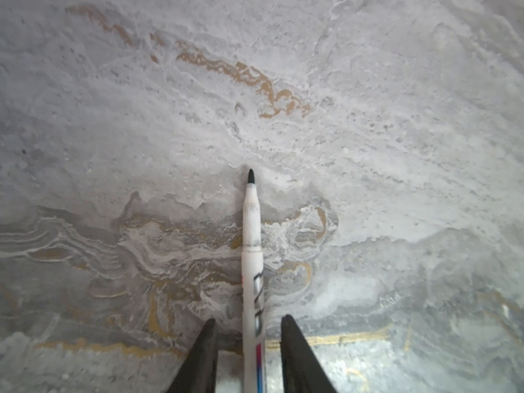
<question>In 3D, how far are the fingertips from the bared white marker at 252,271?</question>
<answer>0.9 inches</answer>
